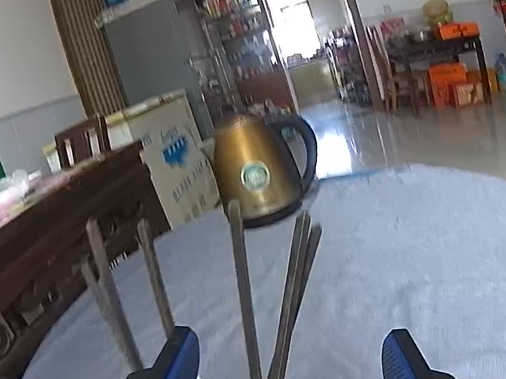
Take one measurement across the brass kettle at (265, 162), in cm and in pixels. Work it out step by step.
Actual size ≈ 19.8 cm
Edges: (264, 224), (266, 119)
Size in pixels = sqrt((266 - 264)^2 + (224 - 119)^2) = 105 px
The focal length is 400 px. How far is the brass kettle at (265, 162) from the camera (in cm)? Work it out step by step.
Depth = focal length * actual size / size in pixels = 400 * 19.8 / 105 = 75.4 cm
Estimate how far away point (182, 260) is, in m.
0.72
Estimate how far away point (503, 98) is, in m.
3.70
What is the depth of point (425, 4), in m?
3.93
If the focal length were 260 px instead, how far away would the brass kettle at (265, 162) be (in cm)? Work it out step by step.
Depth = focal length * actual size / size in pixels = 260 * 19.8 / 105 = 49.0 cm
